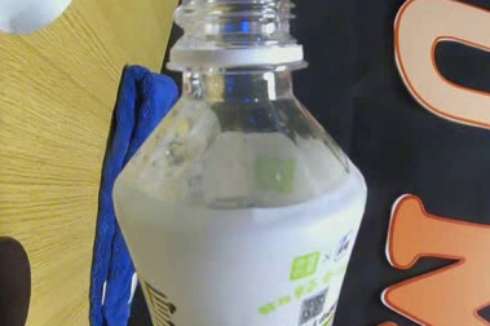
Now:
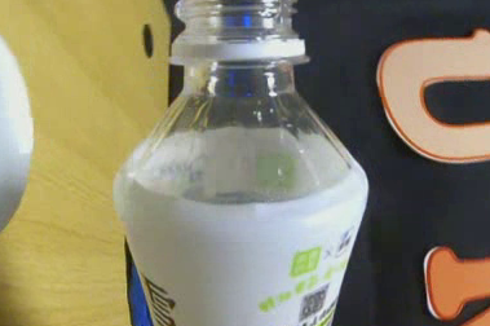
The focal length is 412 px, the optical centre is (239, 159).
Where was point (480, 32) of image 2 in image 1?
out of view
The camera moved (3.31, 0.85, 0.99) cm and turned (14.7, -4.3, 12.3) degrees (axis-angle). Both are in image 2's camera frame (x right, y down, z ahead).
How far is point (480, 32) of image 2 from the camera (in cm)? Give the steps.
Match in image 1: out of view, so can't triangulate
Depth ≈ 53.4 cm
